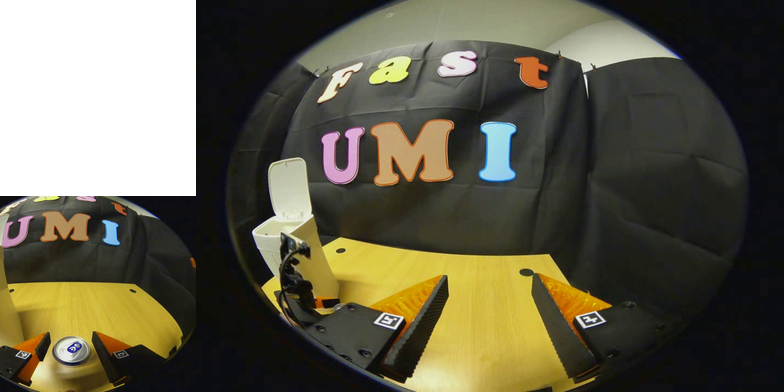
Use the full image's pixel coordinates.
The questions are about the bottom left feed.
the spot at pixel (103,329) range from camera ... 26 centimeters.
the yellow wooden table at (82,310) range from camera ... 33 centimeters.
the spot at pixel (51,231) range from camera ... 36 centimeters.
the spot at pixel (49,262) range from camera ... 49 centimeters.
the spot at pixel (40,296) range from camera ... 36 centimeters.
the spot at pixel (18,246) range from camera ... 29 centimeters.
